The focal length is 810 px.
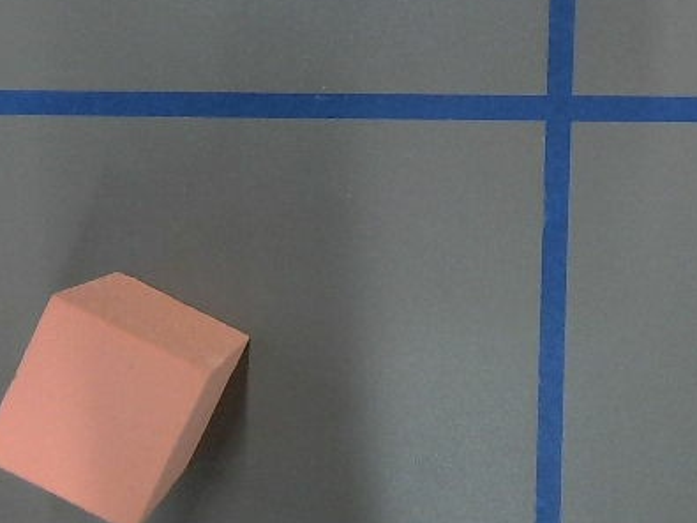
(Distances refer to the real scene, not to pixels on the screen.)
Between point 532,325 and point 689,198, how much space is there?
0.080 meters

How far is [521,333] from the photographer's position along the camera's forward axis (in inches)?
12.98

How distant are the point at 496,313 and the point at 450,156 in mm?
66

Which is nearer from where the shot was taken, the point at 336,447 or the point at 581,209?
the point at 581,209

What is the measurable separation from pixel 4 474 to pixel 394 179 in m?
0.207

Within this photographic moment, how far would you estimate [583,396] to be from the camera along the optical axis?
33.1 centimetres

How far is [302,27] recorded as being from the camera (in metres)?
0.321

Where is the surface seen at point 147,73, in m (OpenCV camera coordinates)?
(-0.082, -0.076, 0.329)

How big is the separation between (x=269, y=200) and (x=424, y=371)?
0.309 ft

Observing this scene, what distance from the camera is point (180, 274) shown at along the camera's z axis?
339 mm

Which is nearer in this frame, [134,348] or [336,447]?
[134,348]

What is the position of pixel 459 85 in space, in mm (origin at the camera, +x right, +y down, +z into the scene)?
(44, -70, 319)

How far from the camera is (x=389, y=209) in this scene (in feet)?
1.076

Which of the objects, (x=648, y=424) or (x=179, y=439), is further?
(x=648, y=424)

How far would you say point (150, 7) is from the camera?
32.6 centimetres

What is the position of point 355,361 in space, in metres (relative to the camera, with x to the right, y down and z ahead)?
(0.003, 0.041, 0.338)

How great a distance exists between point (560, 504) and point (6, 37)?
296mm

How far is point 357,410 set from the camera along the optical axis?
340 mm

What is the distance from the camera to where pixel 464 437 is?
33.8cm

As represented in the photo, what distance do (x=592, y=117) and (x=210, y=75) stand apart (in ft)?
0.504

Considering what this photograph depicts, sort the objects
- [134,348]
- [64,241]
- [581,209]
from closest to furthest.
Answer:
[134,348], [581,209], [64,241]

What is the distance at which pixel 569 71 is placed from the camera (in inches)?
12.36

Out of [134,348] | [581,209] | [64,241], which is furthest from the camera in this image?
[64,241]
